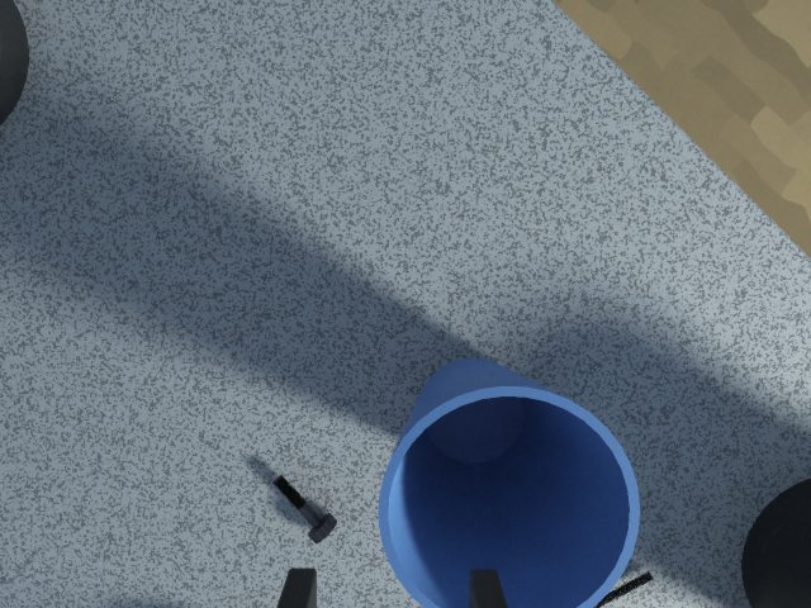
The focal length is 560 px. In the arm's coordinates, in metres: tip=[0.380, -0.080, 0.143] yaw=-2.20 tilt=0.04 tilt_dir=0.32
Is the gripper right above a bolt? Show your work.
Bolt: pixel (307, 512)
Spot straight below the gripper: (401, 470)
Offset right in the image ≈ -0.046 m
Offset up in the image ≈ -0.049 m
Image right, in the arm's axes = (cos(yaw), sin(yaw)) = (cos(-2.20), sin(-2.20)) = (-0.589, -0.808)
Image up, in the arm's axes = (-sin(yaw), cos(yaw)) = (0.808, -0.589)
Move = offset right × image right + offset up × image up = -0.046 × (-0.589, -0.808) + (-0.049) × (0.808, -0.589) = (-0.012, 0.066) m
Goal = tip + move = (0.380, -0.080) + (-0.012, 0.066) = (0.368, -0.014) m
Length of the move = √((-0.012)² + 0.066²) = 0.067 m
Lined up (within 0.02 m)? 0.067 ≥ 0.02, so no
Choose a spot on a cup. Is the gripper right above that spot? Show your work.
Cup: pixel (506, 493)
Spot straight below the gripper: (401, 470)
Offset right in the image ≈ 0.042 m
Offset up in the image ≈ -0.026 m
Image right, in the arm's axes = (cos(yaw), sin(yaw)) = (cos(-2.20), sin(-2.20)) = (-0.589, -0.808)
Image up, in the arm's axes = (-sin(yaw), cos(yaw)) = (0.808, -0.589)
Move = offset right × image right + offset up × image up = 0.042 × (-0.589, -0.808) + (-0.026) × (0.808, -0.589) = (-0.046, -0.019) m
Goal = tip + move = (0.380, -0.080) + (-0.046, -0.019) = (0.334, -0.099) m
Length of the move = √((-0.046)² + (-0.019)²) = 0.050 m
Lined up (within 0.02 m)? 0.050 ≥ 0.02, so no
